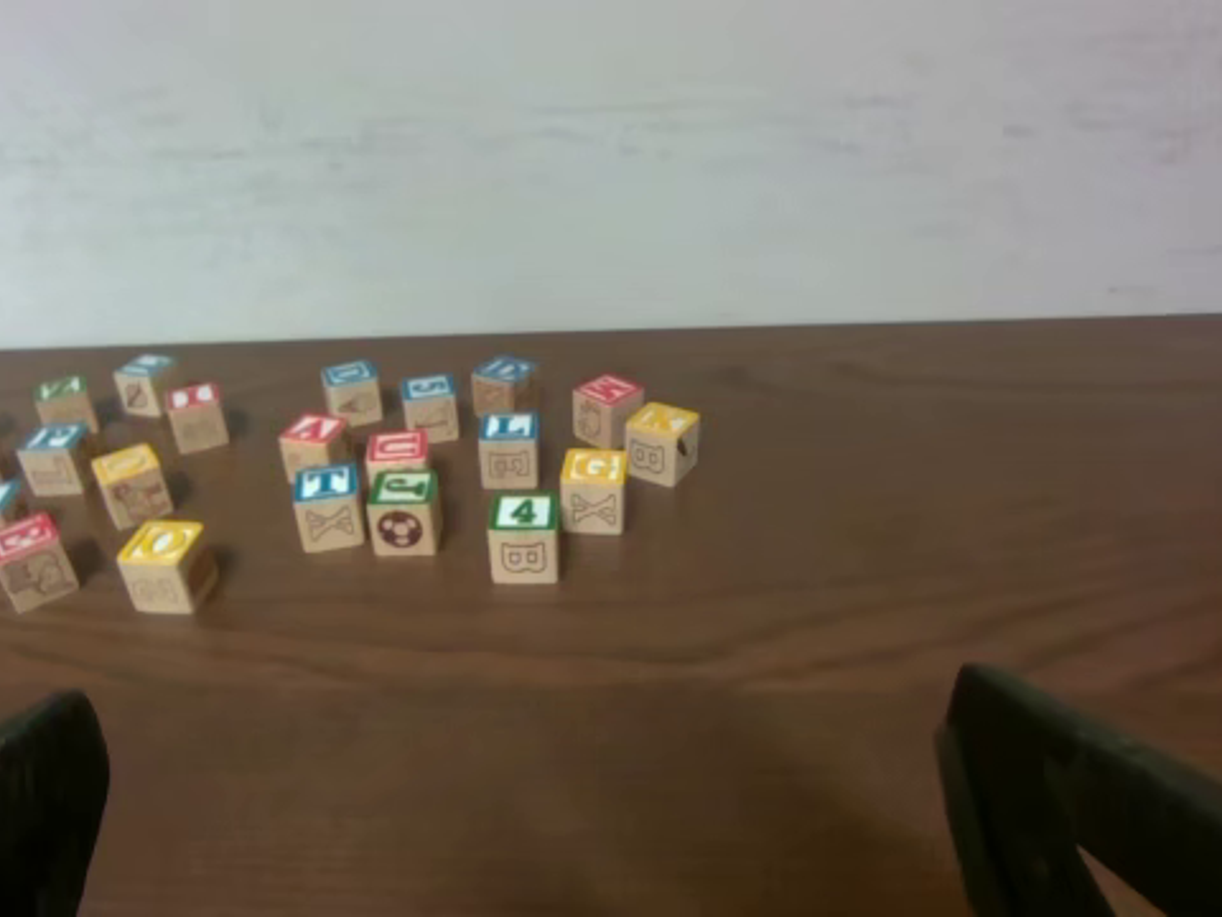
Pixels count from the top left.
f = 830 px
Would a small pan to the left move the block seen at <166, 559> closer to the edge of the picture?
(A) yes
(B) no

(B) no

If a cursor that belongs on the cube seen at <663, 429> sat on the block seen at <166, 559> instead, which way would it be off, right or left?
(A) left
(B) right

(A) left

